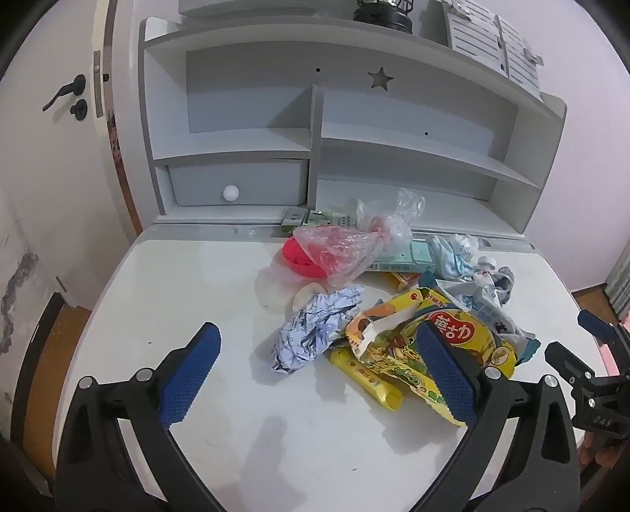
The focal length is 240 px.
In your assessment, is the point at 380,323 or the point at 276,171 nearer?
the point at 380,323

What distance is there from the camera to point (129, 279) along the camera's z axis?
23.6 cm

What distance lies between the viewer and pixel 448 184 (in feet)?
1.501

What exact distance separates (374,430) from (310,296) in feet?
0.477

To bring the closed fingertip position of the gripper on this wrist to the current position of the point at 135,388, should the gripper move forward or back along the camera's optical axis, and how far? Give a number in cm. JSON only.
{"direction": "back", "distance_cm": 7.9}

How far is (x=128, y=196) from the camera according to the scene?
0.432 metres

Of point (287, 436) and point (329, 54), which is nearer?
point (287, 436)

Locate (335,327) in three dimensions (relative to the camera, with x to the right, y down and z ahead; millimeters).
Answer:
(16, 55, 186)

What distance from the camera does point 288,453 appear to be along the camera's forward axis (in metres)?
0.134

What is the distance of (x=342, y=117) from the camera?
0.374 m

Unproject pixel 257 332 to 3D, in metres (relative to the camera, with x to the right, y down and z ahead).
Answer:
(-0.053, 0.069, 0.211)

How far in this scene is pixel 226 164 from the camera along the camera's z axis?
0.307 metres

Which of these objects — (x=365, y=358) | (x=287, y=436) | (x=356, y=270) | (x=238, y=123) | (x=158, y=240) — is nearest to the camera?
(x=287, y=436)

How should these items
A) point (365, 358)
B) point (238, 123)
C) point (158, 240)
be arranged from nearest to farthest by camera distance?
point (365, 358) < point (158, 240) < point (238, 123)

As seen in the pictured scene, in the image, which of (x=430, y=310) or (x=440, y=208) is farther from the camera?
(x=440, y=208)

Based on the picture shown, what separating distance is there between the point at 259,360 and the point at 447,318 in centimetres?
16.0

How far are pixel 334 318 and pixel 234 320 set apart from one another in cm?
9.7

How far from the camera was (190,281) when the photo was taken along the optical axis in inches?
9.75

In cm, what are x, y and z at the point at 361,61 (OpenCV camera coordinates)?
(7.8, -33.0, 30.2)

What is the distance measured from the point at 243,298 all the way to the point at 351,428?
0.529 ft

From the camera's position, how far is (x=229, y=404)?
0.519ft

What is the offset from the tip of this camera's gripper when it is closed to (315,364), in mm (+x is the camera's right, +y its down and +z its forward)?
(1, 56, 63)

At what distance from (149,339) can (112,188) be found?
0.427 m

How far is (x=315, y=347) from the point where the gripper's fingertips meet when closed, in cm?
5.4

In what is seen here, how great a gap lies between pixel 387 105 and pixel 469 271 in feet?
1.024

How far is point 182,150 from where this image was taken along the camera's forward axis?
0.297 m

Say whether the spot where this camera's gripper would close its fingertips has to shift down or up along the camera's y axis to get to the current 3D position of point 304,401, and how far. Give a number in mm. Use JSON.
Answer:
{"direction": "down", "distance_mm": 79}
